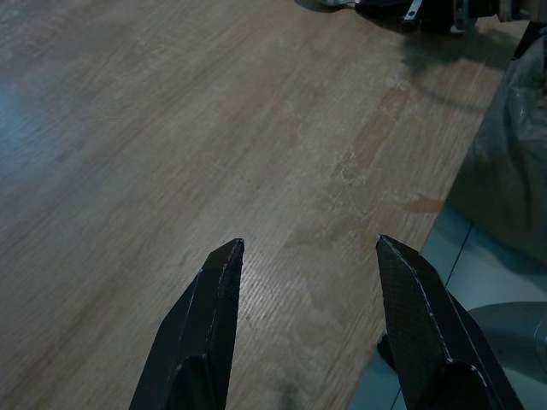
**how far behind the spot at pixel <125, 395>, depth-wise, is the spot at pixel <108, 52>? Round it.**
Approximately 12 cm

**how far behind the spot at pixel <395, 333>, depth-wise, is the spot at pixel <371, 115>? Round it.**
Approximately 20 cm

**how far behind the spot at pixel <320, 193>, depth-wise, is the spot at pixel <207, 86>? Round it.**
Approximately 4 cm

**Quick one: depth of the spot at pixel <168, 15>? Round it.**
Approximately 33 cm

